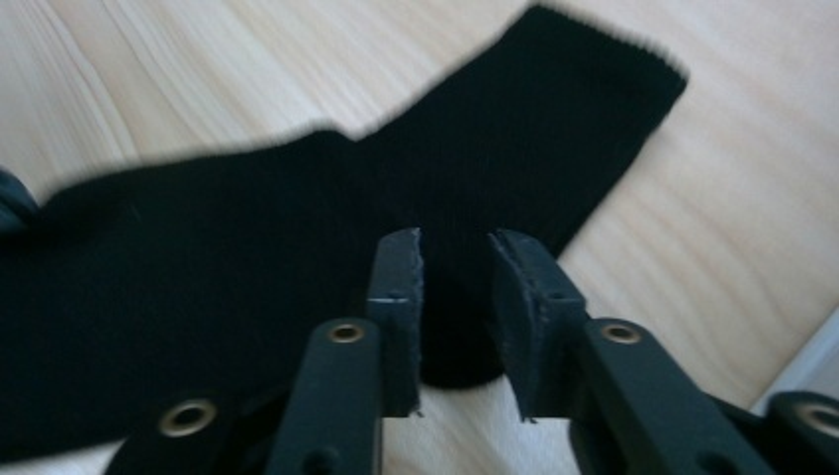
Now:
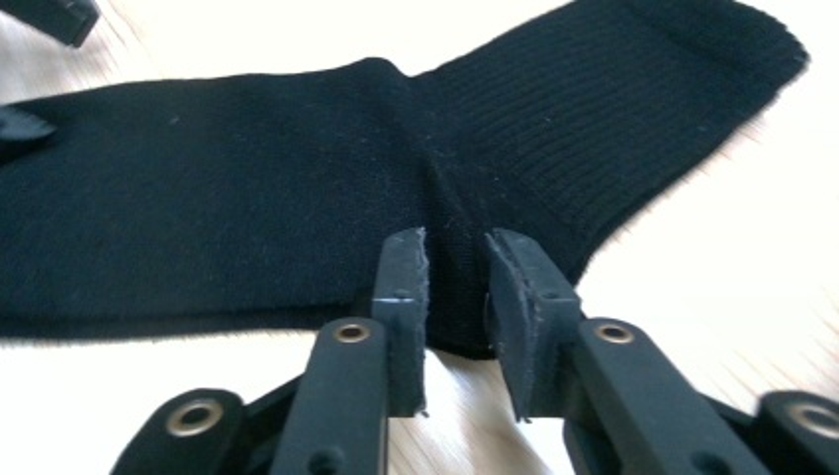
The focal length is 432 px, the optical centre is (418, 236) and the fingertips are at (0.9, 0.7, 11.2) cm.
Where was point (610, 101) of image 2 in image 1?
[537, 131]
